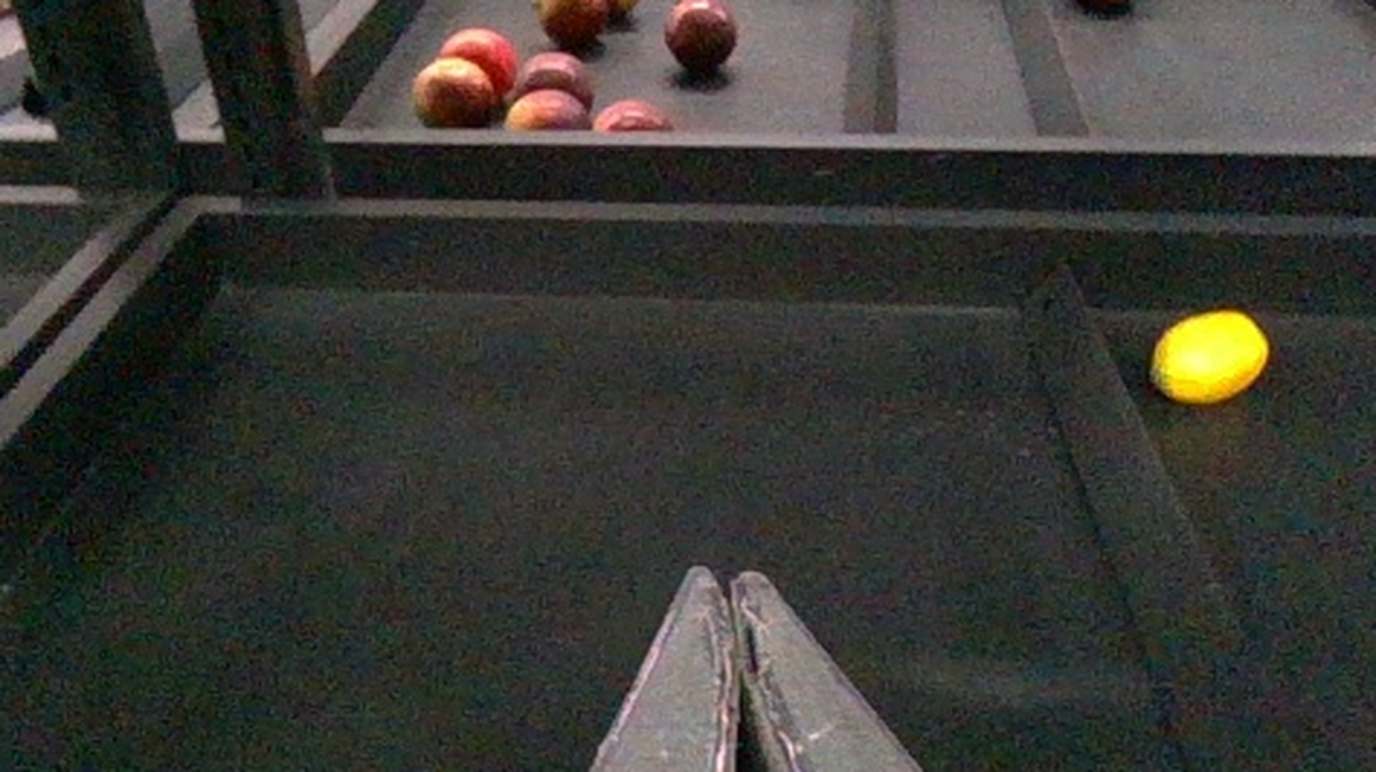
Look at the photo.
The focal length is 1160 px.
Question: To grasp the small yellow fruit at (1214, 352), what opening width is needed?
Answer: 74 mm

